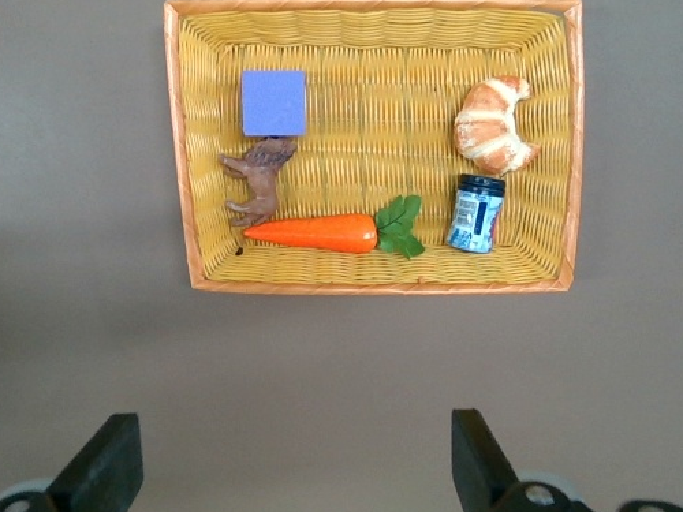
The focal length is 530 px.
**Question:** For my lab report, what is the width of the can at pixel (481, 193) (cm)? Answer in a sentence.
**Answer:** The width of the can at pixel (481, 193) is 4.2 cm.

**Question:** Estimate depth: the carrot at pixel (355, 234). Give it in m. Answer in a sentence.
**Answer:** In this image, the depth of the carrot at pixel (355, 234) is roughly 0.564 m.

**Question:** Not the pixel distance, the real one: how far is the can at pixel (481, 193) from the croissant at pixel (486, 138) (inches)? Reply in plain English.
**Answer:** Straight-line distance, the can at pixel (481, 193) to the croissant at pixel (486, 138): 2.2 in.

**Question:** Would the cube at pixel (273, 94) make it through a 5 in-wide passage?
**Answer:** Yes

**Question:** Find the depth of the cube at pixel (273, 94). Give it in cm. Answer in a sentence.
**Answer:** The camera is separated from the cube at pixel (273, 94) by 50.8 cm.

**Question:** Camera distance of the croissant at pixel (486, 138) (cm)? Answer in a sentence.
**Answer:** Measured from the camera, the croissant at pixel (486, 138) is 53.4 cm away.

